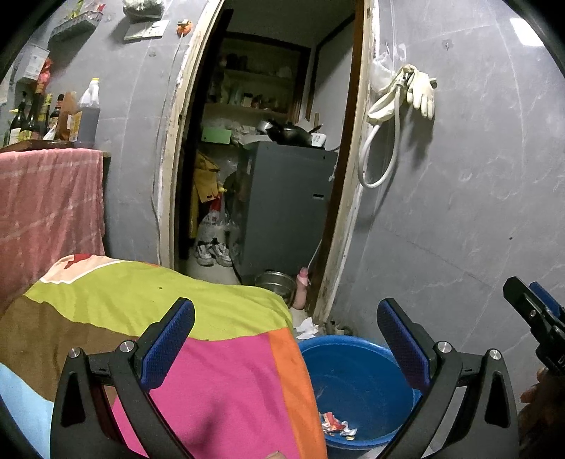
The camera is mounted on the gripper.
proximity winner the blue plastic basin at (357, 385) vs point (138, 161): the blue plastic basin at (357, 385)
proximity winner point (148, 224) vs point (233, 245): point (148, 224)
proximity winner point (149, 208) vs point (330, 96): point (149, 208)
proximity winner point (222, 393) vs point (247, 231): point (222, 393)
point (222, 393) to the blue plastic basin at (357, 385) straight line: 38.0cm
